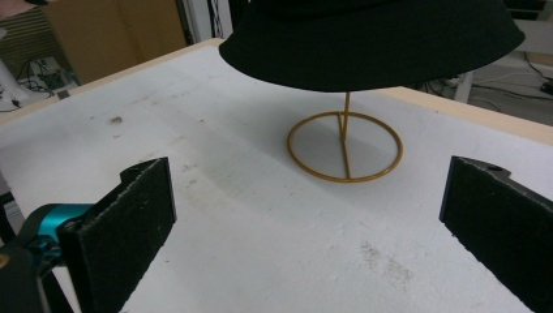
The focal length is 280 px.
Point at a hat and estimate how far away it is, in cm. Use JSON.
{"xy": [312, 44], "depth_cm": 23.6}
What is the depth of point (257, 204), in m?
0.327
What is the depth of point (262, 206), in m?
0.323
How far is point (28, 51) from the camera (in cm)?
225.1
